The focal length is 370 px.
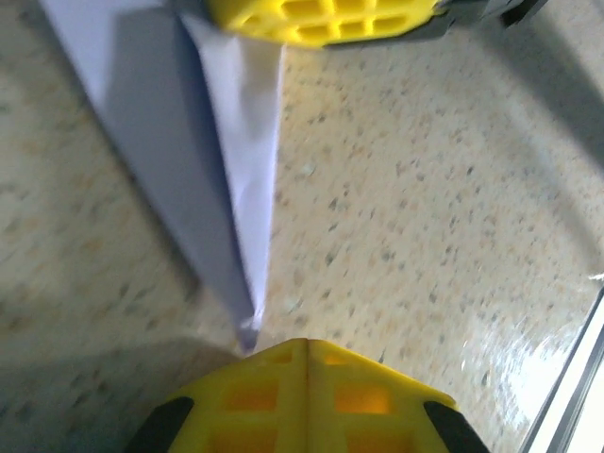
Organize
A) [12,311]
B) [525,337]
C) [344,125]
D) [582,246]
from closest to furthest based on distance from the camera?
[12,311], [344,125], [525,337], [582,246]

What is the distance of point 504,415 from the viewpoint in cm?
13.5

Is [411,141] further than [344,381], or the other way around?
[411,141]

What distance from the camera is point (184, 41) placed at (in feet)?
0.333

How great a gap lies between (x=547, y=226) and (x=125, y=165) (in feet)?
0.637

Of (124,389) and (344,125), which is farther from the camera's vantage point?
(344,125)

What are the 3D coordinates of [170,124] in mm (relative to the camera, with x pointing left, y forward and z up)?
(34, 95, 26)

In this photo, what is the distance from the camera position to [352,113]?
132mm

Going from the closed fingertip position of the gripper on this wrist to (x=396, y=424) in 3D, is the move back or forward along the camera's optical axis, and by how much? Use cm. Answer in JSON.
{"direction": "back", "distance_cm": 3.5}

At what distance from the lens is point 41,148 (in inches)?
3.13

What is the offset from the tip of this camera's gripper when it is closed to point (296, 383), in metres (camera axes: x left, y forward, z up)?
(0.002, -0.024, 0.005)

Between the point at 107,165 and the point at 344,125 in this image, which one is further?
the point at 344,125

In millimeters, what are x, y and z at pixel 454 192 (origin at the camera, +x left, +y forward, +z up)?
(-63, 152, 14)

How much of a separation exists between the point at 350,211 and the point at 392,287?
0.029 meters

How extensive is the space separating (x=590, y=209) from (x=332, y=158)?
0.187m

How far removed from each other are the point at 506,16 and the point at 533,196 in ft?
0.306

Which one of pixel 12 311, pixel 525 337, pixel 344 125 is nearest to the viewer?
pixel 12 311

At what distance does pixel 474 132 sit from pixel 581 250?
96 millimetres

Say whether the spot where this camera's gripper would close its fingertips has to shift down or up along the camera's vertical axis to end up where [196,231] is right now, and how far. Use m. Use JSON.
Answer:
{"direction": "up", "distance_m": 0.033}

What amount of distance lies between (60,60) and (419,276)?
0.400 feet

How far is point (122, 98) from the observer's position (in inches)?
3.53

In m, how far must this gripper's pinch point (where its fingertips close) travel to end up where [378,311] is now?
0.034

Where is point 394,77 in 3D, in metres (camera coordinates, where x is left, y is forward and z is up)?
(-0.037, 0.149, 0.060)

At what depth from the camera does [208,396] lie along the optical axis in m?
0.065

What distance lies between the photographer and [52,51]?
0.279 feet

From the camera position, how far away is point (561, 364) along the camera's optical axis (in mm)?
162

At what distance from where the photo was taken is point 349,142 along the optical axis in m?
0.127
